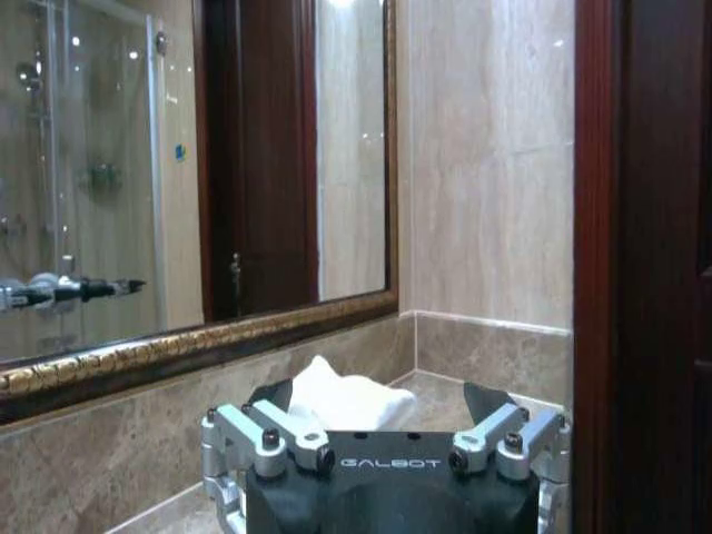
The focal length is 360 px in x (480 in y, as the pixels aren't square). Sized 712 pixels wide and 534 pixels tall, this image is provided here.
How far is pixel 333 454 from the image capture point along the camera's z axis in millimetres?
129

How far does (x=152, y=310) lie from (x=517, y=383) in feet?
5.968

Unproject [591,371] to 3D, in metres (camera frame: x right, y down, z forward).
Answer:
(0.457, 0.152, 0.720)

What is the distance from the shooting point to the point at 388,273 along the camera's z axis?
882mm

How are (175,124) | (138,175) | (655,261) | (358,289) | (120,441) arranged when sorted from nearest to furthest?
(120,441), (655,261), (358,289), (175,124), (138,175)

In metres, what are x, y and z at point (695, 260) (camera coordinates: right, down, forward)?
(0.651, -0.011, 0.707)

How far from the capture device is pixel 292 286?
4.494 feet

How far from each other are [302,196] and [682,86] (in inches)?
39.47

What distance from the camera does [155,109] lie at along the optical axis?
1852 millimetres

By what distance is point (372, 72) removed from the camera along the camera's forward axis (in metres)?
1.076

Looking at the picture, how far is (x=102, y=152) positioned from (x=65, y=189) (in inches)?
14.94

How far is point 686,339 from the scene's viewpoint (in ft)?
2.354

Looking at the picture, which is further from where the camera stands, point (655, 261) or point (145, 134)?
point (145, 134)

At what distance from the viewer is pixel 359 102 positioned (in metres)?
1.100

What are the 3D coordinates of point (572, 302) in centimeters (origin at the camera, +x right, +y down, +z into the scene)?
(43.6, 5.1, 74.9)

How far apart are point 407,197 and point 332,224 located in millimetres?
286

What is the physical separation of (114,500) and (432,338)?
0.701m

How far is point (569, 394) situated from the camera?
29.39 inches

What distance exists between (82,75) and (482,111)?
1.931 metres

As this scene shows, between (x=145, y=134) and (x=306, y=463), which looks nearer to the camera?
(x=306, y=463)

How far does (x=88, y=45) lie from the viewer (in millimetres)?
1864

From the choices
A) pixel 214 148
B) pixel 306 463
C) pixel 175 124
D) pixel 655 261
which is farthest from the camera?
pixel 175 124

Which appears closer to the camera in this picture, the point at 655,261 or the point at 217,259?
the point at 655,261
